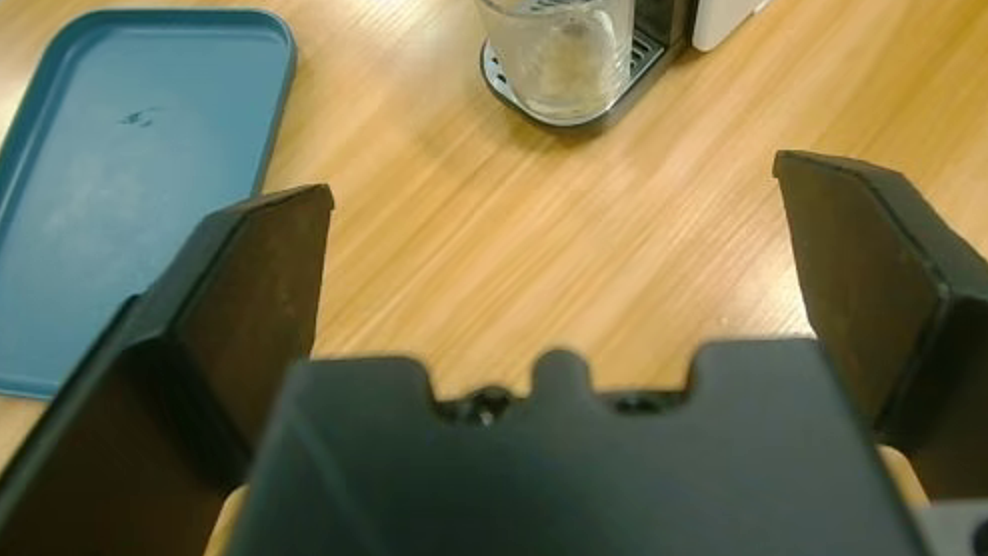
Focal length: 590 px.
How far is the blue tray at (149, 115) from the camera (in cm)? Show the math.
Physical span ≈ 24.0 cm
Opposite edges: (30, 397), (198, 10)
Span in pixels = √((198 - 30)² + (397 - 10)²) = 422 px
Distance from the camera = focal length · physical span / span in pixels = 590 · 24.0 / 422 = 33.6 cm
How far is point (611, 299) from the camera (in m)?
0.293
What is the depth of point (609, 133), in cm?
32.5
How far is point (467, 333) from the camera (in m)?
0.295
